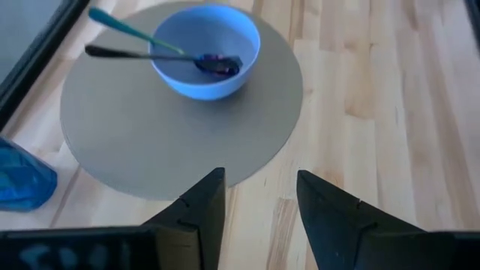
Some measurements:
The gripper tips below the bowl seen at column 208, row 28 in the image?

Yep

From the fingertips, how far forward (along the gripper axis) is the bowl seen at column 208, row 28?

0.306 meters

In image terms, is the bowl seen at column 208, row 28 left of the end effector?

Yep

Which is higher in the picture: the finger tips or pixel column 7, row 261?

The finger tips

